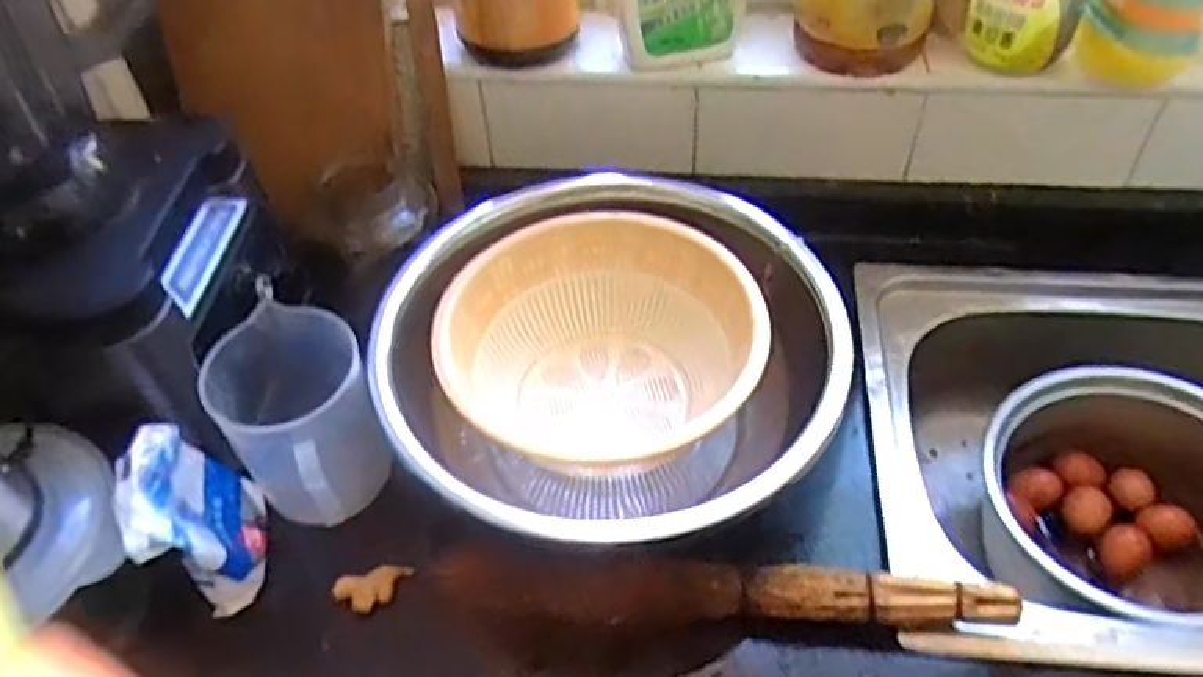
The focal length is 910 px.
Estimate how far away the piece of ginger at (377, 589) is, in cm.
66.6
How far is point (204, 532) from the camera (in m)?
0.611
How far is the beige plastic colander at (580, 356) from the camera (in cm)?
74.6
